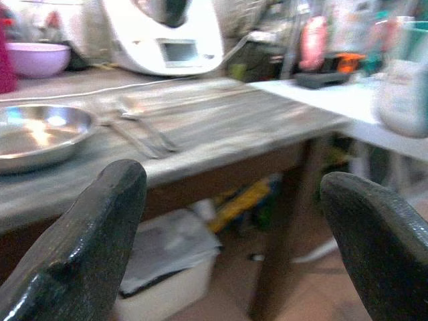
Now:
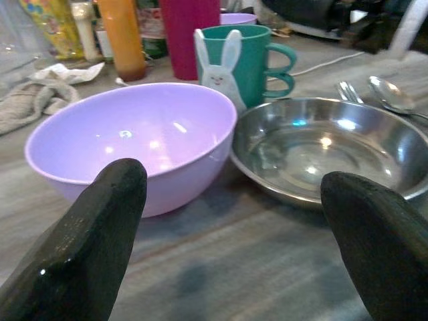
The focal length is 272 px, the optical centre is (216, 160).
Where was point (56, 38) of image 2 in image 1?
out of view
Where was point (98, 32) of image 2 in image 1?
out of view
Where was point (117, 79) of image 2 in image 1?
out of view
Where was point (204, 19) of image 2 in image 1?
out of view
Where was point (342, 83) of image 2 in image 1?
[106, 100]
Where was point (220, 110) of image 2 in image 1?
out of view
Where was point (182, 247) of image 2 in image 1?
out of view
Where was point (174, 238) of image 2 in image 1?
out of view
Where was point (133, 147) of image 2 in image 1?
out of view
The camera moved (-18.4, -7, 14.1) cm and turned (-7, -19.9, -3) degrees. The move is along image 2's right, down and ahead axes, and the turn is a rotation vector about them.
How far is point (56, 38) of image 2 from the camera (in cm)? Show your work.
Match in image 1: out of view, so can't triangulate
Estimated depth ≈ 54.5 cm
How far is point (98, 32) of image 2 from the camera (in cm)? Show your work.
Match in image 1: out of view, so can't triangulate
Estimated depth ≈ 51.7 cm
